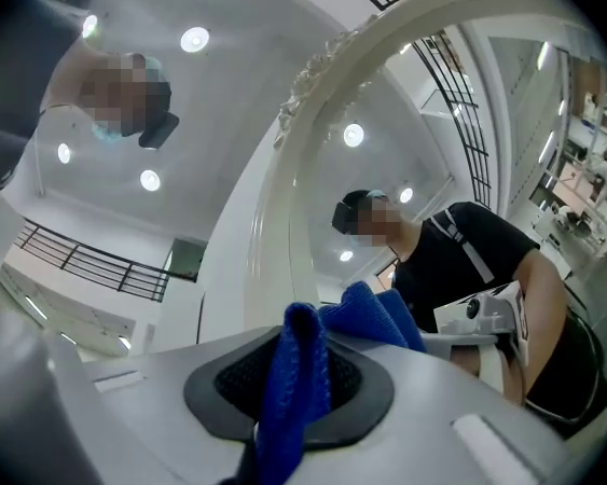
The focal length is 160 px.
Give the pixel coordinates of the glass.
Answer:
(455, 179)

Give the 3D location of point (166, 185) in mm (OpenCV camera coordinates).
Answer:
(-3369, -1430, 3169)

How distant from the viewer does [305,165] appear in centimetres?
24.0

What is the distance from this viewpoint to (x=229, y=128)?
2867mm

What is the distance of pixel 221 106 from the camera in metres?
2.516

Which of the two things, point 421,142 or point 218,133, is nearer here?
point 218,133

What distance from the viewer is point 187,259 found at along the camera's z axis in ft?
11.783

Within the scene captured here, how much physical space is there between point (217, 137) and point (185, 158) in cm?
89.5

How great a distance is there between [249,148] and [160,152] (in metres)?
2.110

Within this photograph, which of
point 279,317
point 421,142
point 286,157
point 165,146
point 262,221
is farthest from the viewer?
point 421,142

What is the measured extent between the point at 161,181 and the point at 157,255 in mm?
1867

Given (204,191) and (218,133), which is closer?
(218,133)

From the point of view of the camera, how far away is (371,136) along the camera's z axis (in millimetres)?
3583

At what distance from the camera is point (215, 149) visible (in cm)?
306.0

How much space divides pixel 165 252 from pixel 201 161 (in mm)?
2485

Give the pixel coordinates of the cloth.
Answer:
(299,396)

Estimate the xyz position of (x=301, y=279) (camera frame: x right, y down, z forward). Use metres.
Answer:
(-0.002, 0.037, 0.160)

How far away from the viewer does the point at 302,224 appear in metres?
0.207

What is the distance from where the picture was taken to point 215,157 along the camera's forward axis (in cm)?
318.0
